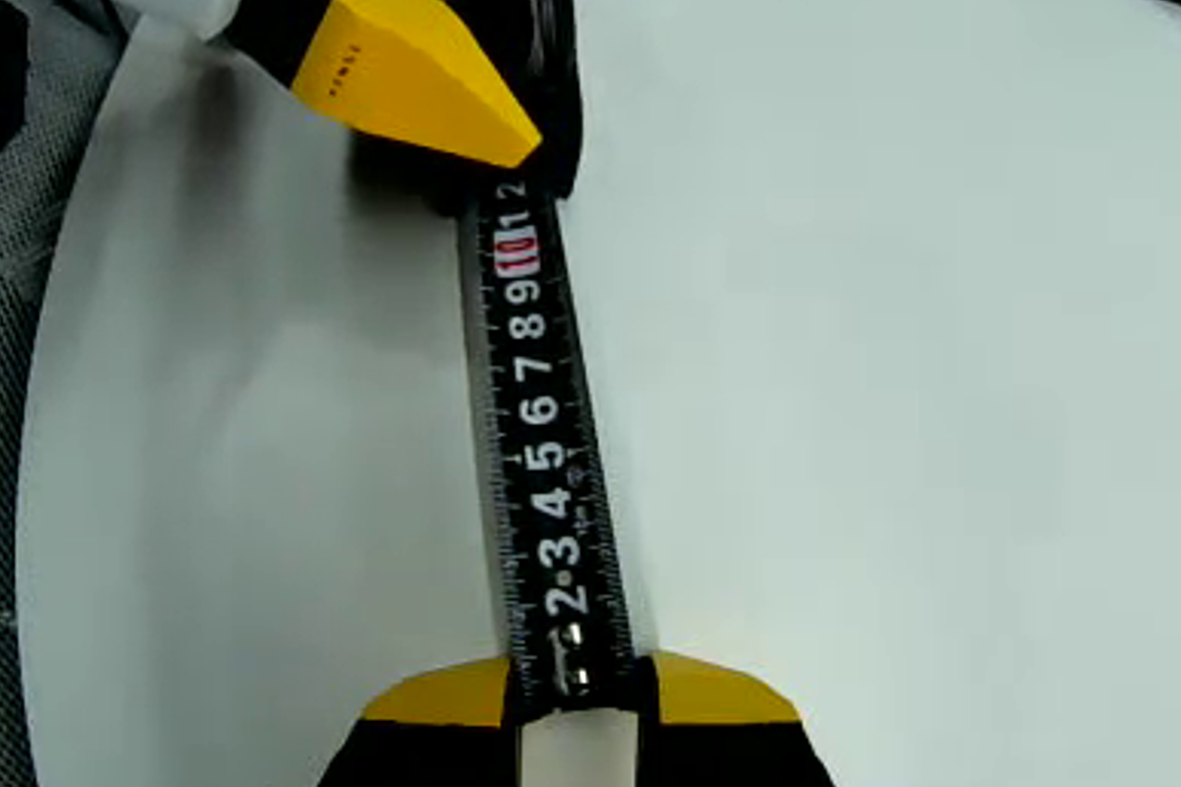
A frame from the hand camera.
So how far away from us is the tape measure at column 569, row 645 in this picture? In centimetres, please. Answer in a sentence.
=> The z-distance from the camera to the tape measure at column 569, row 645 is 10.6 centimetres.
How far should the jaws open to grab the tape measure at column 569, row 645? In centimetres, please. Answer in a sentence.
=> A grasp on the tape measure at column 569, row 645 requires a jaw opening of about 2.2 centimetres.
